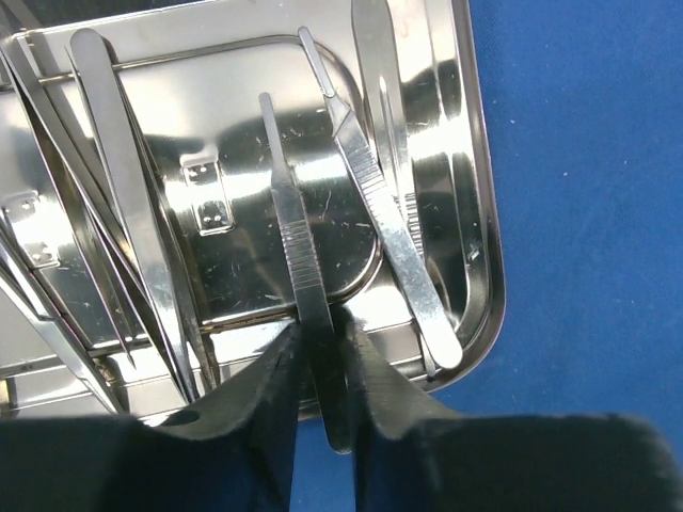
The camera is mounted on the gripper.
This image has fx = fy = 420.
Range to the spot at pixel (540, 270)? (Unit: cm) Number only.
15.2
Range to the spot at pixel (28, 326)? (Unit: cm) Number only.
14.1
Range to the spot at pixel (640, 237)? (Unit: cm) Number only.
15.3
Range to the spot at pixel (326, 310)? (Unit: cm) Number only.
13.2
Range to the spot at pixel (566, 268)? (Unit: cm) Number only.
15.2
